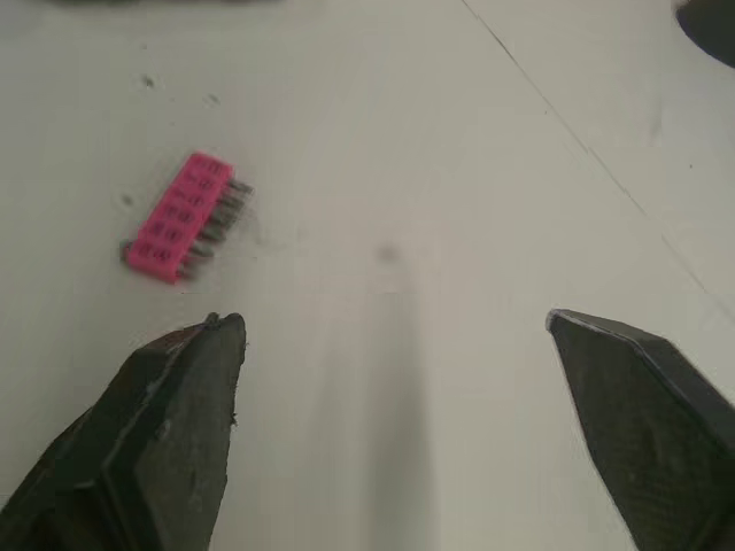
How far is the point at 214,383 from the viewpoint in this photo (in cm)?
7.8

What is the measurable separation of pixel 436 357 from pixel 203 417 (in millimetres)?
106

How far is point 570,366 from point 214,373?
0.229 feet

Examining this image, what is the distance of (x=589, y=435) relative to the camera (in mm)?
84

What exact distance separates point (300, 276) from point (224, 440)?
0.284 ft

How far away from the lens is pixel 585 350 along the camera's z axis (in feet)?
0.279

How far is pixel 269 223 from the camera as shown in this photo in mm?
170

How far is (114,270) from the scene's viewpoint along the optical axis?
145 mm

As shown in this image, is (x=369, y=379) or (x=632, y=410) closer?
(x=632, y=410)

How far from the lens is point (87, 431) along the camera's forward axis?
0.056 m

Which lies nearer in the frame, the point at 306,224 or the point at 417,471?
the point at 417,471

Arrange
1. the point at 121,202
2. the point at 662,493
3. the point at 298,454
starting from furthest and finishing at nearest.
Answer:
the point at 121,202, the point at 298,454, the point at 662,493

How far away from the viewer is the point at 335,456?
0.138 meters

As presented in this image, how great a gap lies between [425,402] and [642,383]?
0.094 meters

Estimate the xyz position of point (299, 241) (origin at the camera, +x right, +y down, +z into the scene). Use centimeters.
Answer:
(-2.6, -1.3, 17.0)

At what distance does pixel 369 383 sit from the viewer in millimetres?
153

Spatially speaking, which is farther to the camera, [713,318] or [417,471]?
[713,318]

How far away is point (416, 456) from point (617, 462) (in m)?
0.080

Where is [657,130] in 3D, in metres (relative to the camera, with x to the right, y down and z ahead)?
(0.185, -0.093, 0.284)

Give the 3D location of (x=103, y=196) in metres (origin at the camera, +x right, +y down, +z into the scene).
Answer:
(-0.092, -0.028, 0.156)

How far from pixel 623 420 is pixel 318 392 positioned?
0.309 ft

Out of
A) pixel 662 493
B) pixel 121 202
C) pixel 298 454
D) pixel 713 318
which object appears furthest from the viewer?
pixel 713 318

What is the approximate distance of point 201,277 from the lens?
0.153 meters
